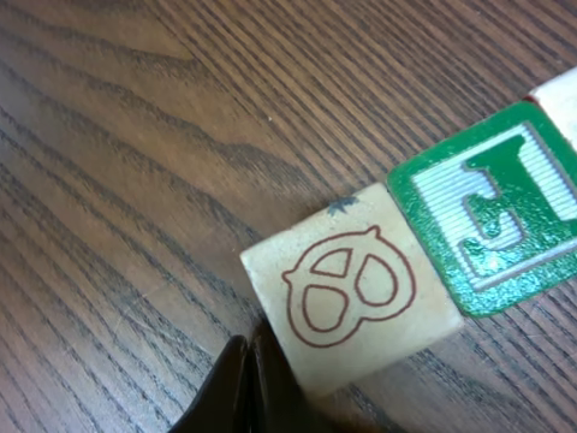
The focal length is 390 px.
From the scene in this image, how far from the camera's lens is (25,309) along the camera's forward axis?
0.355 feet

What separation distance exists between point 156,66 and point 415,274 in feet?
0.316

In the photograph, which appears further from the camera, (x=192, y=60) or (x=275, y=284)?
(x=192, y=60)

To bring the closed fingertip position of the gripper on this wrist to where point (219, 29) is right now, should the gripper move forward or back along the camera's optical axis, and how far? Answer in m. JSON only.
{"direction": "forward", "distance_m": 0.022}

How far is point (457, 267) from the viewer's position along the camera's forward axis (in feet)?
0.231

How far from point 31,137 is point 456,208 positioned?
12.4 centimetres

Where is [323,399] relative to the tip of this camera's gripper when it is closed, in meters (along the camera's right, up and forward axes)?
(0.018, -0.010, 0.002)

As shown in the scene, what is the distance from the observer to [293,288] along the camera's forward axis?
7.3cm

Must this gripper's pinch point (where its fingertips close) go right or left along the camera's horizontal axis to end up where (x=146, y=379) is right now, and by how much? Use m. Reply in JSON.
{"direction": "left", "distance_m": 0.028}

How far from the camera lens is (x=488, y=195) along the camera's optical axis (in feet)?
0.234

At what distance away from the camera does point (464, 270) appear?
0.231 ft

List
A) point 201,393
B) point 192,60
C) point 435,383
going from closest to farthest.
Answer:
point 201,393, point 435,383, point 192,60

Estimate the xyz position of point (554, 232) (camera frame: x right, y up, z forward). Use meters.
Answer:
(0.044, -0.003, 0.070)

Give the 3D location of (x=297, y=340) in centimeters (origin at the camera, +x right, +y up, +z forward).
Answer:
(0.1, -2.3, 7.2)

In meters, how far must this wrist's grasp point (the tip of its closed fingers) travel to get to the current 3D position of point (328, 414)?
0.024

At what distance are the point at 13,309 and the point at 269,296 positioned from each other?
8.7 centimetres

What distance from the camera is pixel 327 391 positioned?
0.072 metres

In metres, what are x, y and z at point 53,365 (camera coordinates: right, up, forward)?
(-0.067, -0.042, 0.104)

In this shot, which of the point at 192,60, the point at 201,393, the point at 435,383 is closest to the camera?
the point at 201,393

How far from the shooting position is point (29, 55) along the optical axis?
123 millimetres

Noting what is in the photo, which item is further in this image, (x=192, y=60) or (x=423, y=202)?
(x=192, y=60)

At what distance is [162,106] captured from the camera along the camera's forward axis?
0.114 meters

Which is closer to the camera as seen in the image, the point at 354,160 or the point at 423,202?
the point at 423,202

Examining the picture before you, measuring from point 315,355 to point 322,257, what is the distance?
1.8 centimetres

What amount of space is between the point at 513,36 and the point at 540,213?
61mm

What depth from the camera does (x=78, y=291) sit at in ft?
0.352

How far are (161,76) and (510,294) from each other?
0.106 metres
